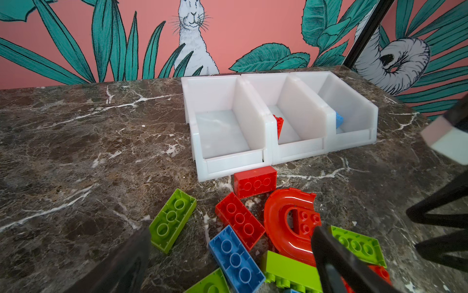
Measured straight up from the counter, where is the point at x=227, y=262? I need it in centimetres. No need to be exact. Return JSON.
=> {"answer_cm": 2}
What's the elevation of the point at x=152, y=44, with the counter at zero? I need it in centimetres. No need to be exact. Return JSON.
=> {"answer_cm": 6}
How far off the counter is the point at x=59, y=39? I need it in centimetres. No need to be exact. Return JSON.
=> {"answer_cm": 8}
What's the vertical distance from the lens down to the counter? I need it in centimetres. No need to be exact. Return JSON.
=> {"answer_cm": 24}
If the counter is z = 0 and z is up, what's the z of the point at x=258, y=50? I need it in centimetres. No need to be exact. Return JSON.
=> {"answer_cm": 4}
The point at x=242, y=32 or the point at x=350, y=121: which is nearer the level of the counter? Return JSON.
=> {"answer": "point at x=350, y=121"}
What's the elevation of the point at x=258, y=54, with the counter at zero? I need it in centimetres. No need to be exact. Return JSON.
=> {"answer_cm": 3}
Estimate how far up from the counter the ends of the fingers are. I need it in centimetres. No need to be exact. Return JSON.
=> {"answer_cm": 14}
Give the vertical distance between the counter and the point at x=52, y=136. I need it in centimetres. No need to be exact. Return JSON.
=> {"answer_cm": 0}
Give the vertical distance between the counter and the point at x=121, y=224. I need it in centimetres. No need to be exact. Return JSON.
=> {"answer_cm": 0}
